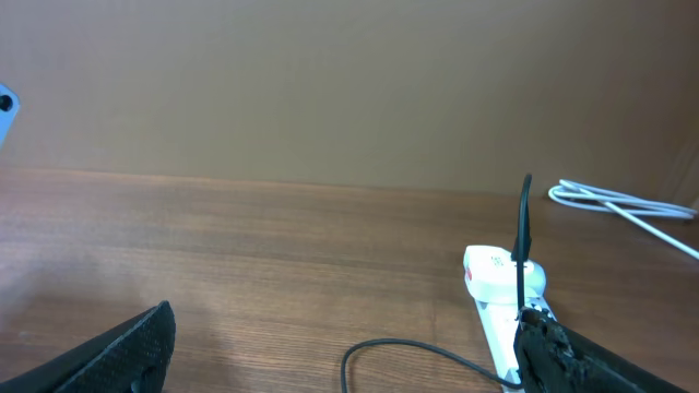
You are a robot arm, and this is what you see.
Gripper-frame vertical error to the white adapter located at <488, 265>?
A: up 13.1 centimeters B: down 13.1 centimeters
B
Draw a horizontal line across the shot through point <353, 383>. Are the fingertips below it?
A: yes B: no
B
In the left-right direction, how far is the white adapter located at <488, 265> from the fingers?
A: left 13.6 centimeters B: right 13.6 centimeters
B
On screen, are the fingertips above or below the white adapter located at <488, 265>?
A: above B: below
B
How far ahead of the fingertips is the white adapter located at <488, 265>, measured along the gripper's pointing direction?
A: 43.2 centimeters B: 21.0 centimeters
B
